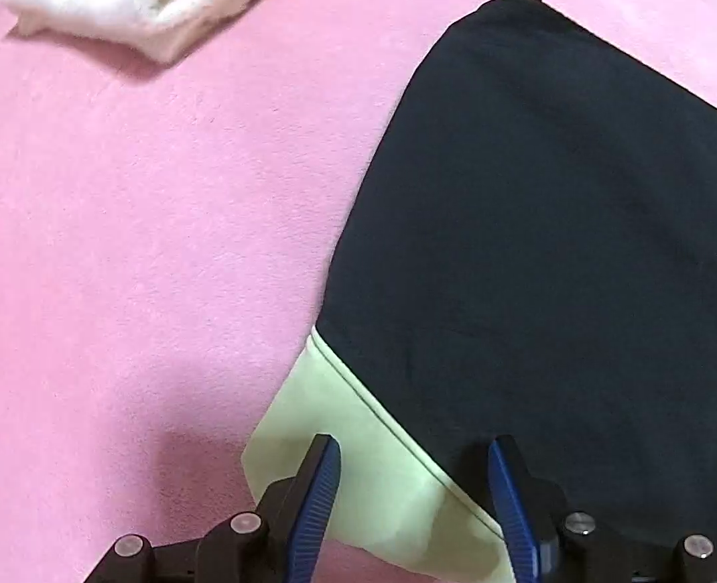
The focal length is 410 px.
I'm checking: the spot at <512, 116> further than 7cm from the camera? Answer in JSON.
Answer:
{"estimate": true}
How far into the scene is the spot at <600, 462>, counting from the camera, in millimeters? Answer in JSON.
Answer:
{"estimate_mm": 119}
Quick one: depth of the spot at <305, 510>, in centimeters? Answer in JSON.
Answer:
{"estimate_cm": 8.1}
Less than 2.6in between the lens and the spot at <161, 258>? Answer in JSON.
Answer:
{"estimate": false}
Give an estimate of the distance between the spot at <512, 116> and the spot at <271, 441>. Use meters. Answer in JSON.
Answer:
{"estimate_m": 0.163}
